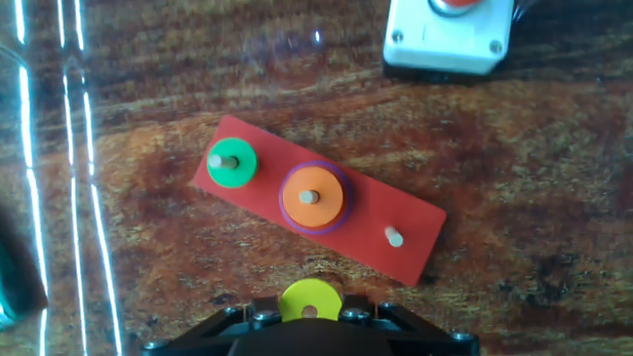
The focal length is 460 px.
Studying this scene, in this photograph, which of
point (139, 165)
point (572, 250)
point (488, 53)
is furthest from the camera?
point (139, 165)

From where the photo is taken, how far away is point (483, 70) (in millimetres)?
291

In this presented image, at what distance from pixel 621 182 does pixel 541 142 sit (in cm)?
6.0

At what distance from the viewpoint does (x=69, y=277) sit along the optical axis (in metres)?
0.357

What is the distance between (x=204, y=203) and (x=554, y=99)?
0.264 metres

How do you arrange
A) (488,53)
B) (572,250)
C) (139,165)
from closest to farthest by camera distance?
(488,53) → (572,250) → (139,165)

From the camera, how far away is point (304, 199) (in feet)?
0.954

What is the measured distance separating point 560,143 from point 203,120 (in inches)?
10.22

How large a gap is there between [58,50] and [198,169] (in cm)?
15.0

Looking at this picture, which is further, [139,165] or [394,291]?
[139,165]

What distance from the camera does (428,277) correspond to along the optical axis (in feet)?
1.082

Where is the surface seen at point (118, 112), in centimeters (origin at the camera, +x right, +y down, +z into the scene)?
(-15.3, -5.1, 36.0)

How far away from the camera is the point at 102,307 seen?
35.3 cm

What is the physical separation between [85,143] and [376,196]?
22.7cm

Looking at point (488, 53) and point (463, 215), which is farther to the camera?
point (463, 215)

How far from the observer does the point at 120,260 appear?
35.3 cm

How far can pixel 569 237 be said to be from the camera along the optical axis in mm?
322

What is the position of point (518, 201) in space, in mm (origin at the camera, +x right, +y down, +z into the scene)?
(142, 17, 327)

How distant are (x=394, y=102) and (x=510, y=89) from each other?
8.2 cm

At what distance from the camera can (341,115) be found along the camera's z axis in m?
0.342

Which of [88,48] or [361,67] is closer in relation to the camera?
[361,67]

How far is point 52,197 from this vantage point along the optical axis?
1.186 ft

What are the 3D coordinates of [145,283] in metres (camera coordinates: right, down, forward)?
(-0.129, 0.079, 0.351)
